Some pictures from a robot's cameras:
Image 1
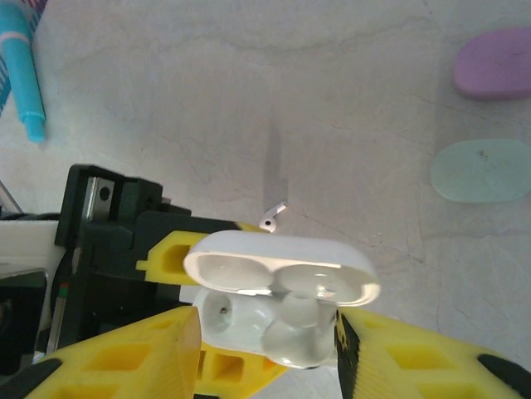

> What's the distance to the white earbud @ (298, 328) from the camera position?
I'd estimate 10.4 cm.
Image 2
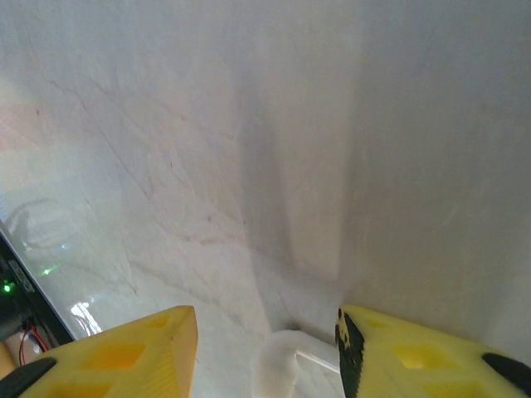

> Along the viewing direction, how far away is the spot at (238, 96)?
The depth is 9.0 cm.
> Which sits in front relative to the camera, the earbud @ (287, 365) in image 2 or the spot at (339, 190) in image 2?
The spot at (339, 190) in image 2 is closer to the camera.
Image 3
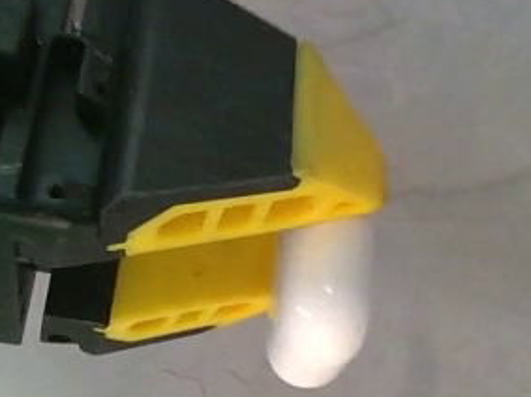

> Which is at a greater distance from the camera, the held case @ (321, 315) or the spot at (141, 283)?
Looks like the spot at (141, 283).
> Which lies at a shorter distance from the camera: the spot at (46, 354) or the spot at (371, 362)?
Closer: the spot at (371, 362)
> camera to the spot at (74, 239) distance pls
Depth: 13.9 cm.
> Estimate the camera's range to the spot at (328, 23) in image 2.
The camera is 6.9 cm from the spot at (328, 23) in image 2.
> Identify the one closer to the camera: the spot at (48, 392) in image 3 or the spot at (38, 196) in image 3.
Should be the spot at (38, 196) in image 3.
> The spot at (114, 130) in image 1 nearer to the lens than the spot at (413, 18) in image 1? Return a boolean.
False
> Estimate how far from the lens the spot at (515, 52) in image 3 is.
36.5 cm.
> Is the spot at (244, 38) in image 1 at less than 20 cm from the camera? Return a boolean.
False
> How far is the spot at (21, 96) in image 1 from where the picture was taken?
Around 46.0 cm.
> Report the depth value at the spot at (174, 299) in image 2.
The camera is 15.1 cm from the spot at (174, 299) in image 2.
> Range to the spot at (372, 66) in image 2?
Maybe 6.7 cm.
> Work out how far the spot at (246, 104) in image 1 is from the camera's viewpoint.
About 32.0 cm.
